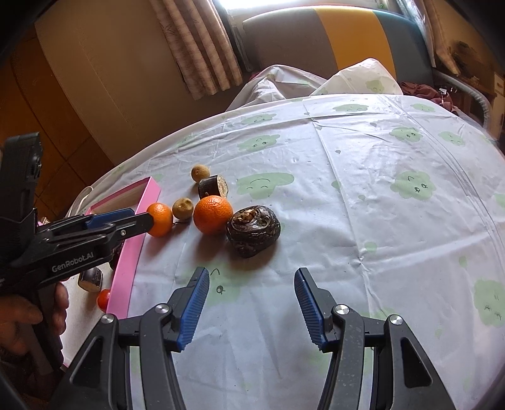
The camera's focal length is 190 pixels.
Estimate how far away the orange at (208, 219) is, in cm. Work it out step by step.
Real size ≈ 3.8 cm
Endpoints: (201, 232), (221, 197)
Size in the image = √((221 - 201)² + (232 - 197)²) = 40 px
Distance = focal length · real size / size in the image = 190 · 3.8 / 40 = 18.1 cm
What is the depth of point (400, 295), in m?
0.10
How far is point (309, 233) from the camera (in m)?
0.16
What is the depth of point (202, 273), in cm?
11.1
